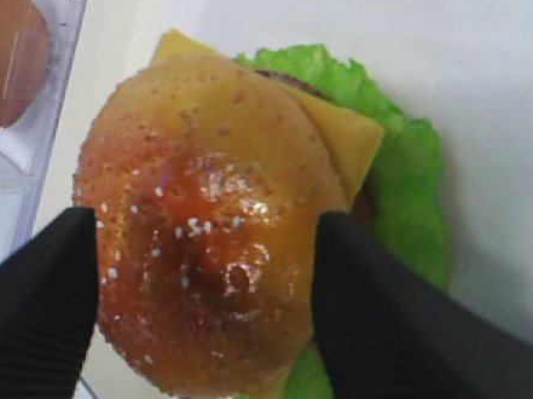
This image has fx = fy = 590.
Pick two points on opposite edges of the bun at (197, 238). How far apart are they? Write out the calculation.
Physical size ≈ 8.1 cm
Endpoints: (158, 386), (243, 68)
Size in the image = sqrt((243 - 158)^2 + (386 - 68)^2) = 329 px
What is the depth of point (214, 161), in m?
0.132
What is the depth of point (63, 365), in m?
0.098
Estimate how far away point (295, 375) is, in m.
0.172
